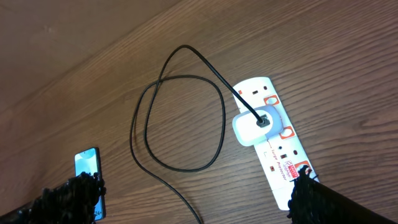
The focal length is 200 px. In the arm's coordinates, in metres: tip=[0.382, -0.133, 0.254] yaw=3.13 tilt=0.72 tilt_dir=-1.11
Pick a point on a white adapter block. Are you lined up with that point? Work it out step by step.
White adapter block: pixel (254, 126)
Where the gripper would land if it went straight down: (256, 161)
Error right in the picture ≈ 0.005 m
Error up in the picture ≈ 0.051 m
Picture right, in the arm's axes = (cos(yaw), sin(yaw)) = (cos(3.13), sin(3.13)) = (-1.000, 0.012)
Picture up, in the arm's axes = (-sin(yaw), cos(yaw)) = (-0.012, -1.000)
Move = error right × picture right + error up × picture up = 0.005 × (-1.000, 0.012) + 0.051 × (-0.012, -1.000) = (-0.006, -0.051) m
New position = tip + move = (0.382, -0.133) + (-0.006, -0.051) = (0.376, -0.184) m
Distance to move = √((-0.006)² + (-0.051)²) = 0.051 m
Lined up (within 0.02 m)? 0.051 ≥ 0.02, so no
